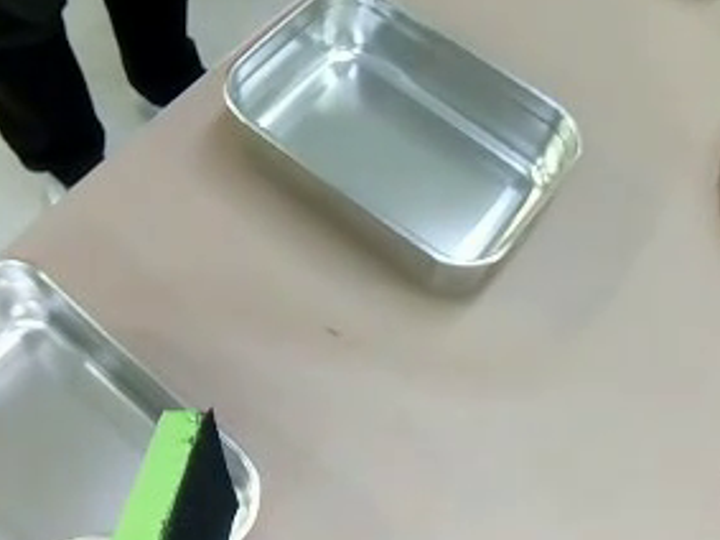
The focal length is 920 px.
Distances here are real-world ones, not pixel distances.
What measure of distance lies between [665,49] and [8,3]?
2.641 ft

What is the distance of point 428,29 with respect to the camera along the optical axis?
53.0 cm

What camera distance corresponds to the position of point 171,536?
124 mm

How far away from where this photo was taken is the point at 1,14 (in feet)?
3.538

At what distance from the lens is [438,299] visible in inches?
20.20

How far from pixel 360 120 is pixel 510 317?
15.1cm

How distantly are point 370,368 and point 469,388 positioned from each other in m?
0.054

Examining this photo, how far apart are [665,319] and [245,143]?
0.268m

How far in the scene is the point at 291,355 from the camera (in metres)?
0.491

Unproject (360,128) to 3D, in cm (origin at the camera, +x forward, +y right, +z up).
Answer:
(55.4, 0.0, 8.5)

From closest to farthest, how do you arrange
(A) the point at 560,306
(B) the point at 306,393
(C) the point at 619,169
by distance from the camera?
(B) the point at 306,393
(A) the point at 560,306
(C) the point at 619,169

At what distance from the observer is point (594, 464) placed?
479mm

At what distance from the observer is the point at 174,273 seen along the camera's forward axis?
50.3 cm

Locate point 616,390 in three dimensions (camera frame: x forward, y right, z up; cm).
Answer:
(49.8, 14.2, -6.9)

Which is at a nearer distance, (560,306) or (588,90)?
(560,306)

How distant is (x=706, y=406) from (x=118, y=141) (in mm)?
1290

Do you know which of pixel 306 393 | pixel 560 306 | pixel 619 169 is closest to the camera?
pixel 306 393

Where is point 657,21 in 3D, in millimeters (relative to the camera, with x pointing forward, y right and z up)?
(625, 215, 177)

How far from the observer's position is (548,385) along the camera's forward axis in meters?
0.496

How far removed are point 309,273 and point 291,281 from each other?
1.1 centimetres

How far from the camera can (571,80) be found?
593 millimetres
